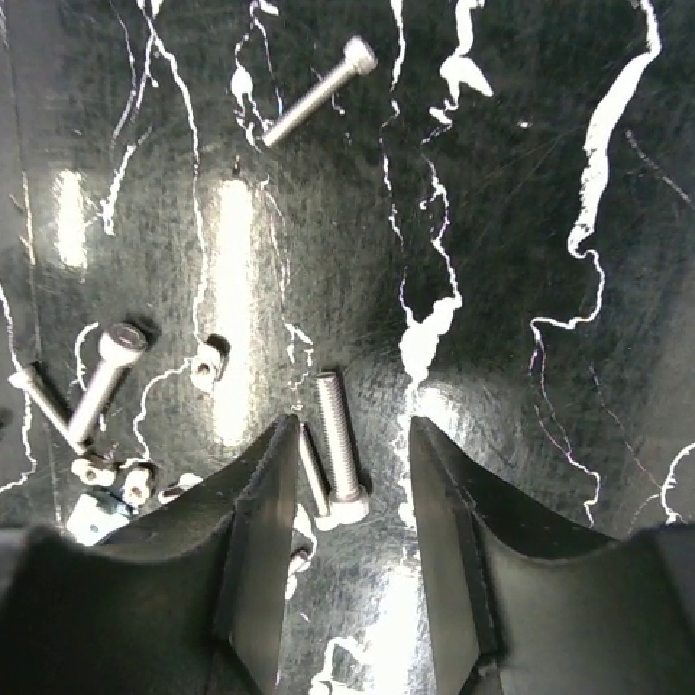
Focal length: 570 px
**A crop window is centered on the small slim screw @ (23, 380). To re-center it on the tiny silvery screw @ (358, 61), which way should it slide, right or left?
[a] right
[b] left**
a

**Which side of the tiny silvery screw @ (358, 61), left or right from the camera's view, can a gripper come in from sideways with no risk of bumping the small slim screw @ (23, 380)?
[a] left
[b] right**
b

